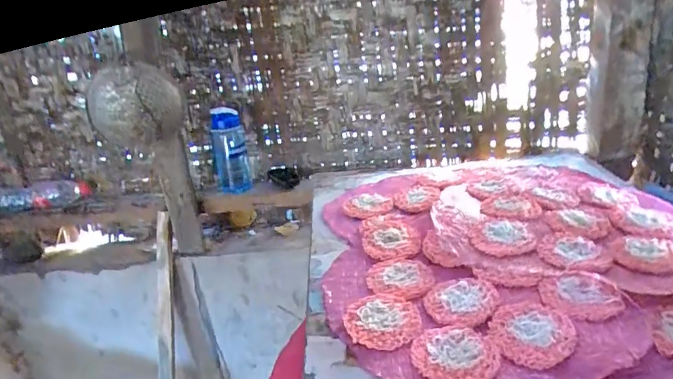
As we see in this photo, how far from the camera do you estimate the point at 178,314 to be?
1.202m

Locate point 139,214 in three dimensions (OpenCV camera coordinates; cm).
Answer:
(-49.0, 6.2, 118.7)

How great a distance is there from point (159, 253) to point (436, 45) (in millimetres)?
821

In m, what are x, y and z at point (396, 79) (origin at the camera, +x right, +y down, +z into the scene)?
(0.143, -0.263, 1.139)

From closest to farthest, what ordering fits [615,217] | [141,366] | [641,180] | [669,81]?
[615,217]
[669,81]
[641,180]
[141,366]

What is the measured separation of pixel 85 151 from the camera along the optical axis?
3.827 feet

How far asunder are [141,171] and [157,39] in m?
0.322

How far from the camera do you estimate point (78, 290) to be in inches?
46.06

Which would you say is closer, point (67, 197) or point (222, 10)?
point (222, 10)

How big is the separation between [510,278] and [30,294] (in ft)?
3.741

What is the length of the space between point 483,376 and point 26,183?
1.180 meters

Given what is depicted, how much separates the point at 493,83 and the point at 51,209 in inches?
43.62

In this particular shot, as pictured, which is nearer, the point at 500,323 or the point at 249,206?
the point at 500,323

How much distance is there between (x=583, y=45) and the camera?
105.5 cm

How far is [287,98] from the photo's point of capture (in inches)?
47.82

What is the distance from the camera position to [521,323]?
0.481 metres

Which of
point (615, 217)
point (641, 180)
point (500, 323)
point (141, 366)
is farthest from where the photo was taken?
point (141, 366)

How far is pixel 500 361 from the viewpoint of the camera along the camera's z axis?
44.8 cm

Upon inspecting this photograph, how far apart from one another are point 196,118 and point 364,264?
27.53 inches

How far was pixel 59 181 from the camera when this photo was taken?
1.187 metres

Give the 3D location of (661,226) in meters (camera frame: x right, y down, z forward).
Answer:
(0.419, 0.048, 0.615)

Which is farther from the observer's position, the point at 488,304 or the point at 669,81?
the point at 669,81

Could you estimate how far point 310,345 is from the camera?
1.655ft
